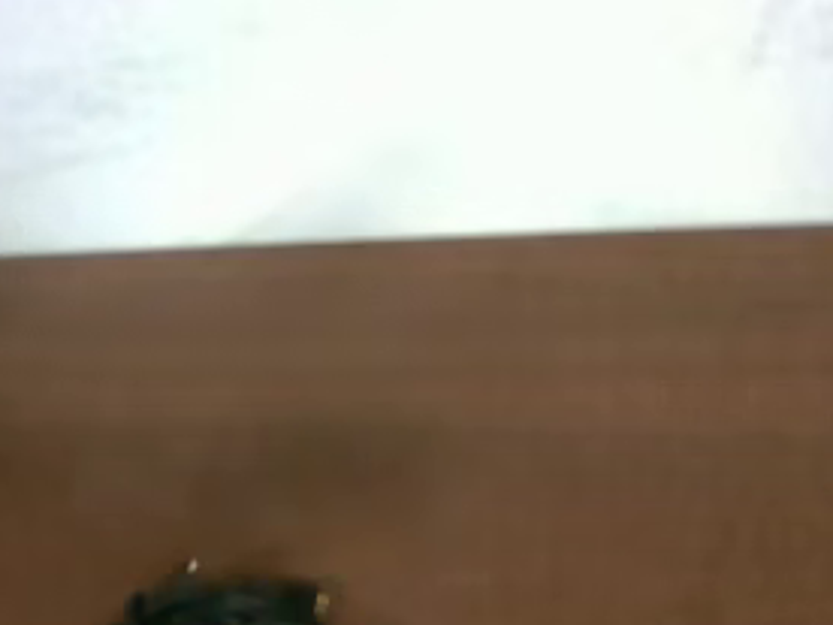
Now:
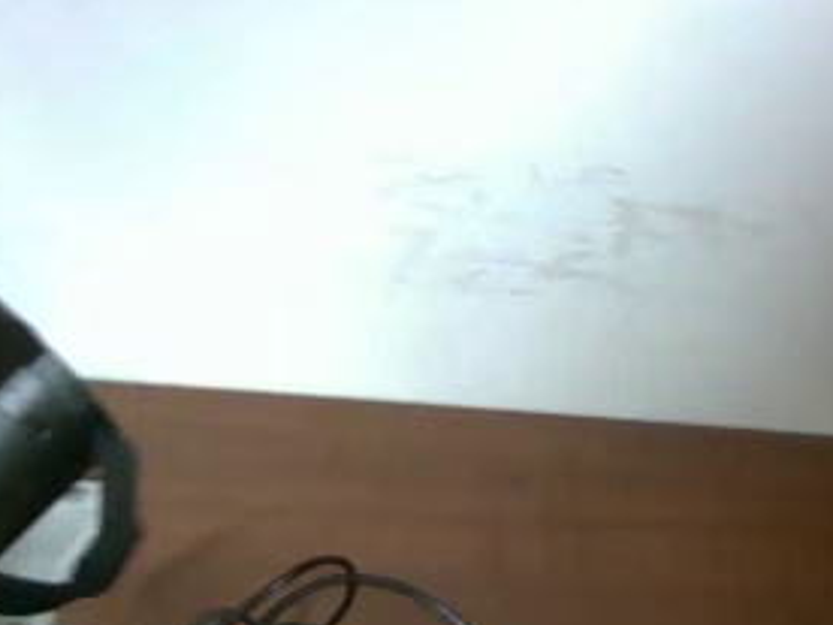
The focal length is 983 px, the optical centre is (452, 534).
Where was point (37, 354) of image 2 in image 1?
moved
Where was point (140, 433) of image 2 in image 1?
[455, 293]
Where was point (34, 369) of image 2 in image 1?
moved
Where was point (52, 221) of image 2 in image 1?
[339, 58]
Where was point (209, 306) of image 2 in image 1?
[520, 134]
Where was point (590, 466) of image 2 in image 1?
out of view
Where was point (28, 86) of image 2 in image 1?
out of view
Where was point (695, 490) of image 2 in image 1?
out of view
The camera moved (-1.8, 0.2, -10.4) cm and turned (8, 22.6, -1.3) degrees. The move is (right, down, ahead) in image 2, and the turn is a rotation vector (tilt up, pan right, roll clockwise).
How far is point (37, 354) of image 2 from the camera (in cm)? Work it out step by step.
Same point in image 1: it moved, so can't triangulate
Depth: about 23.0 cm
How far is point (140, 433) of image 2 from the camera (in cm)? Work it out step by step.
Same point in image 1: (455, 293)
Lens distortion: small
Corrected for the turn = (455, 293) rotated by (-8, -22.6, 1.3) degrees = (55, 419)
Shift in x = 55 - 140 = -85 px
Pixels from centre = 55 - 452 = -397 px
Depth = (focal length * move right - pixels from centre * move ahead) / shift = (983 * (-1.8) - (-397) * (-10.4)) / (-85) = (-1769.4 - 4128.8) / (-85) = -5898.2 / (-85) = 69.4 cm
